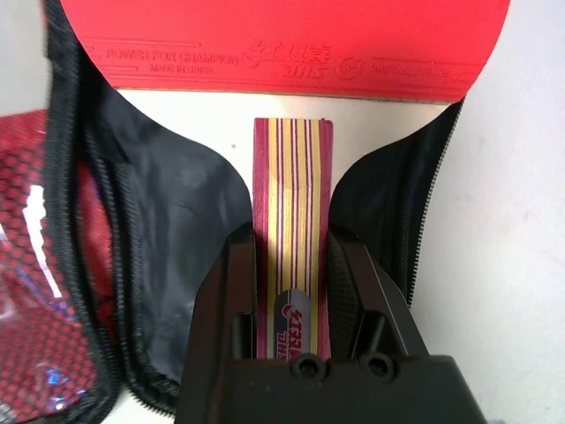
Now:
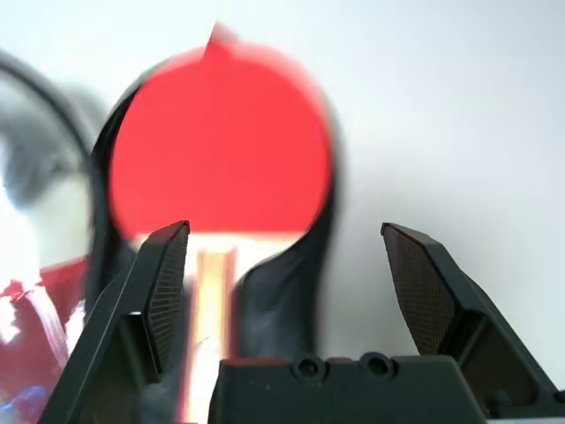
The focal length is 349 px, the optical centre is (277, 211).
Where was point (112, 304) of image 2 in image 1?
on the gripper
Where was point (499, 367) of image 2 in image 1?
on the gripper
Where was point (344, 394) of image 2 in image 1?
on the gripper
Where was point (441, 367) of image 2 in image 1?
on the gripper
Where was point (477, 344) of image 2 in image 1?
on the gripper
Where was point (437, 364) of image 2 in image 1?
on the gripper
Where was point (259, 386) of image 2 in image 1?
on the gripper
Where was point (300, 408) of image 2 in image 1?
on the gripper
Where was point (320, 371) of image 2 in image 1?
on the gripper
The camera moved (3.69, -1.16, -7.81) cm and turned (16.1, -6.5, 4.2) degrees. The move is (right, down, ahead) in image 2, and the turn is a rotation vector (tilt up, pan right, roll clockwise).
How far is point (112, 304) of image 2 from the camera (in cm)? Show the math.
Match in image 1: it moves with the camera, so can't triangulate
Estimated depth ~ 8.3 cm
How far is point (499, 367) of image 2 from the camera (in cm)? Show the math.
Match in image 1: it moves with the camera, so can't triangulate
Estimated depth ~ 7.5 cm
